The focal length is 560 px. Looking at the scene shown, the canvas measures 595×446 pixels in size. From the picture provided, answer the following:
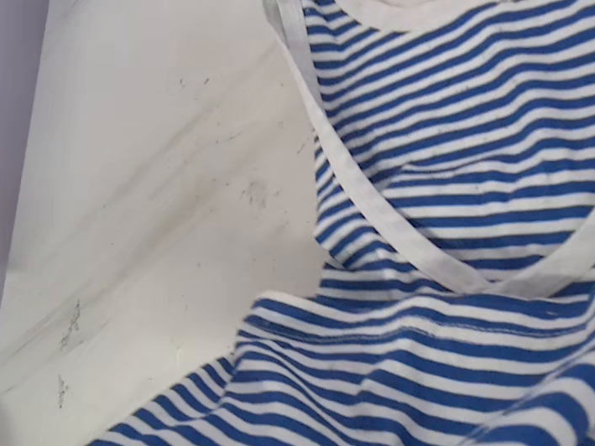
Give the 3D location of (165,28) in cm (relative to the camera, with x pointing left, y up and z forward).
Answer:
(10.3, 14.4, 51.6)

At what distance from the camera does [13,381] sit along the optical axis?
1.959ft

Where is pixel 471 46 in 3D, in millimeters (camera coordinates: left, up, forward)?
(-85, 77, 277)

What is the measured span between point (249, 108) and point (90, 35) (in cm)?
29.0

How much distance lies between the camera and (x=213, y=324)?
38.4cm

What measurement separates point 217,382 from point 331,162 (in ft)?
0.429

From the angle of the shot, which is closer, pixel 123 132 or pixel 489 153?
pixel 489 153

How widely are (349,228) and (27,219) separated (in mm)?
474

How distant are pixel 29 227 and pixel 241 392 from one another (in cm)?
49.4

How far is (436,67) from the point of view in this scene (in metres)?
0.289

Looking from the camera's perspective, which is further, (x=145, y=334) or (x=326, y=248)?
(x=145, y=334)

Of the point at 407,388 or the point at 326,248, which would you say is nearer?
the point at 407,388

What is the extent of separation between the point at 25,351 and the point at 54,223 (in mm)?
122

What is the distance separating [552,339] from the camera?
0.181 meters

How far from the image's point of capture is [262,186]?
0.380m

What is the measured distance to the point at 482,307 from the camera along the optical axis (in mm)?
208

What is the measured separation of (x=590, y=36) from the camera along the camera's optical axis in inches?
9.26

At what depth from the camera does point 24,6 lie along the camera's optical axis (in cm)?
72.6

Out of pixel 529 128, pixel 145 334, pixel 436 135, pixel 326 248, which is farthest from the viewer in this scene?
pixel 145 334

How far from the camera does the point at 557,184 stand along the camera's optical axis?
221 millimetres

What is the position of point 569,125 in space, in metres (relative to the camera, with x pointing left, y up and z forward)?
(-0.113, 0.037, 0.229)

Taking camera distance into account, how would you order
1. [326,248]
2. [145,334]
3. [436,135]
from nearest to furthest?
[436,135] → [326,248] → [145,334]

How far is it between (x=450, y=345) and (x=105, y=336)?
0.352 meters
